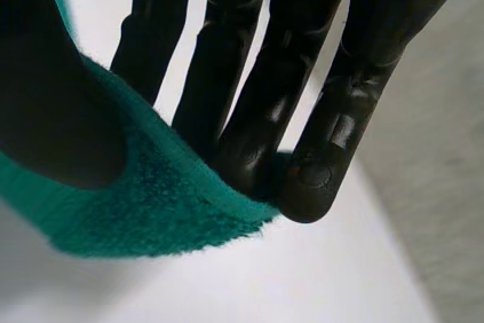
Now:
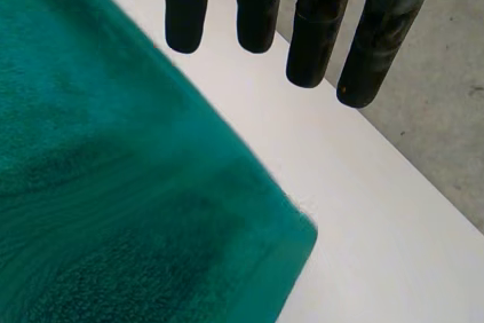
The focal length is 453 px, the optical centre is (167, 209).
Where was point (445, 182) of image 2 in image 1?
[402, 235]
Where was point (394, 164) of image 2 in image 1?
[362, 207]
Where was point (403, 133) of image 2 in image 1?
[379, 181]
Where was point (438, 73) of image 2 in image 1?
[426, 138]
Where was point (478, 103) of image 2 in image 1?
[451, 175]
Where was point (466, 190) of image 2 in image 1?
[417, 247]
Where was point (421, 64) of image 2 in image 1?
[413, 125]
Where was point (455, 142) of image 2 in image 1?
[421, 203]
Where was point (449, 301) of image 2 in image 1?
out of view
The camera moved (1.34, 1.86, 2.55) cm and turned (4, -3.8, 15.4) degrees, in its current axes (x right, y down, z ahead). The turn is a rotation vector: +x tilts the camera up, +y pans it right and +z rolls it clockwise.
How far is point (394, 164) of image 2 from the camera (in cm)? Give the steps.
Same point in image 1: (362, 207)
Lens distortion: small
Corrected for the turn = (362, 207) rotated by (-4, 3.8, -15.4) degrees = (394, 181)
Parallax in y = 181 − 164 = 17 px
Pixels from centre = 181 − 209 = -28 px
Depth = (focal length × move down − pixels from centre × move ahead) ÷ parallax = (453 × 1.86 − (-28) × 2.55) ÷ 17 = (842.58 − (-71.4)) ÷ 17 = 913.98 ÷ 17 = 53.8 cm
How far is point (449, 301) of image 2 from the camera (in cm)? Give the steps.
Same point in image 1: out of view, so can't triangulate
Depth by eye ≈ 38.2 cm
